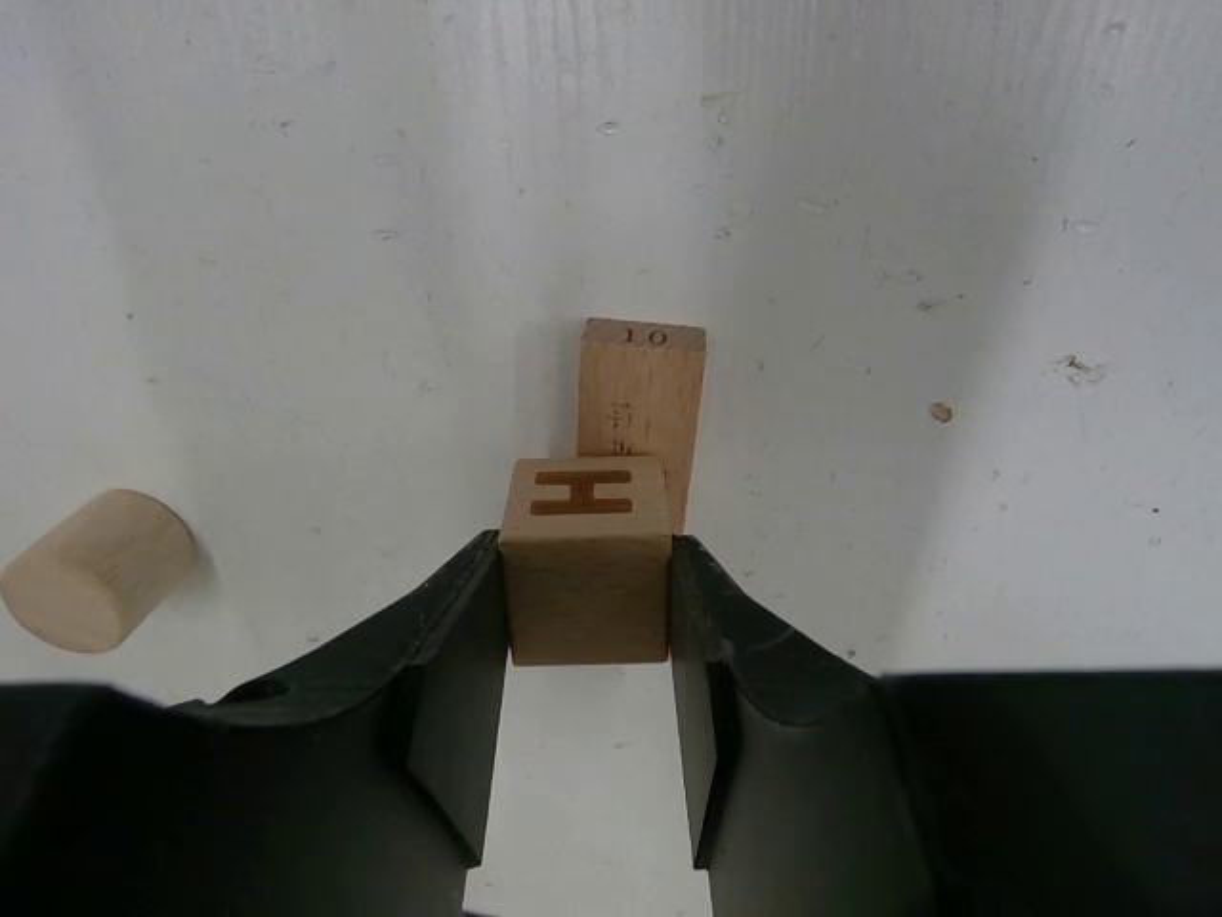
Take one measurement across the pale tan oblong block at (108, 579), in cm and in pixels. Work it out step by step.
Physical span ≈ 2.9 cm
Edge pixels: (56, 527), (145, 616)
Span in pixels = √((145 − 56)² + (616 − 527)²) = 126 px
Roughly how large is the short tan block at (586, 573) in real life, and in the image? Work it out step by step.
Physical span ≈ 4.0 cm
Edge pixels: (586, 459), (586, 663)
Span in pixels = 663 − 459 = 204 px
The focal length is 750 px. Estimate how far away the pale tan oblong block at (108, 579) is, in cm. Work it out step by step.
Distance = focal length × physical span / span in pixels = 750 × 2.9 / 126 = 17.3 cm
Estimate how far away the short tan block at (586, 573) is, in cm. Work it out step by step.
Distance = focal length × physical span / span in pixels = 750 × 4.0 / 204 = 14.7 cm
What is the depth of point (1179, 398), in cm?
15.2
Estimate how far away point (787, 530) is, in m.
0.177
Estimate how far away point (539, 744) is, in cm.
22.4
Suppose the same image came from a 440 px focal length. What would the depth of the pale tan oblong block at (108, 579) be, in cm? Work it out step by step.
Distance = focal length × physical span / span in pixels = 440 × 2.9 / 126 = 10.1 cm
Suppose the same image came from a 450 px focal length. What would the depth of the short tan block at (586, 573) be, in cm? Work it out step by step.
Distance = focal length × physical span / span in pixels = 450 × 4.0 / 204 = 8.8 cm
